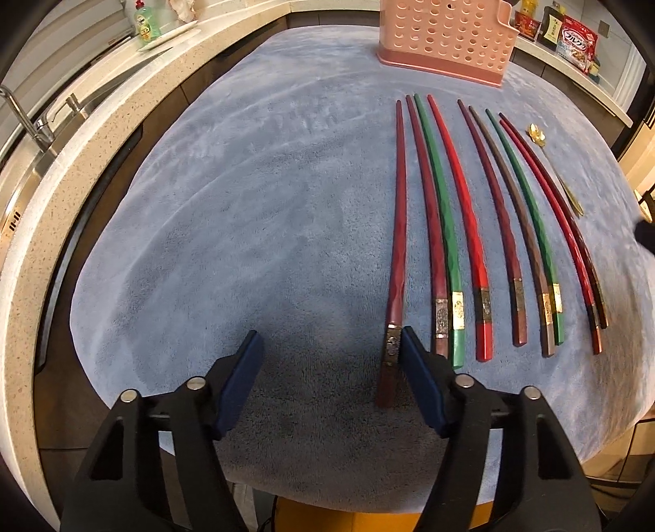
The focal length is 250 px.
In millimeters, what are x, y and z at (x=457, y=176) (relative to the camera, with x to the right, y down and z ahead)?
(90, -62, 151)

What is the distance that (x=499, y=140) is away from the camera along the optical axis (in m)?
0.175

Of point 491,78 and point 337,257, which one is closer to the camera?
point 337,257

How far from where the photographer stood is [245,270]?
134 mm

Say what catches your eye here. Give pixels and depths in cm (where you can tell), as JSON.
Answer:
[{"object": "blue cloth", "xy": [246, 205], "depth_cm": 15.0}, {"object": "pink perforated utensil holder", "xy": [446, 41]}, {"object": "gold spoon", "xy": [545, 152]}]

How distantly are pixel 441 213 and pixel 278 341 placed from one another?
0.118 m

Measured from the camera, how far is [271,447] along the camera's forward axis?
0.097 metres

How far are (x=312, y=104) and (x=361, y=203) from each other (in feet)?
0.402

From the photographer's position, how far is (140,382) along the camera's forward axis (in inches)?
4.29

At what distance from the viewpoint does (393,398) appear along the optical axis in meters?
0.105

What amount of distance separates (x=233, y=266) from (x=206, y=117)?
0.581ft

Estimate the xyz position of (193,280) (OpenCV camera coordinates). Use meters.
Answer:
(-0.079, 0.009, 0.133)

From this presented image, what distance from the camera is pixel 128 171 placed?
0.664 ft

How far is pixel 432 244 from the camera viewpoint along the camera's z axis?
0.133m

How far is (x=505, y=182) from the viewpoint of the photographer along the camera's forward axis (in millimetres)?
153

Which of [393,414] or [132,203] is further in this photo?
[132,203]

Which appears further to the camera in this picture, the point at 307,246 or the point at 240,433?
the point at 307,246

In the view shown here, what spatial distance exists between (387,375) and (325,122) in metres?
0.183
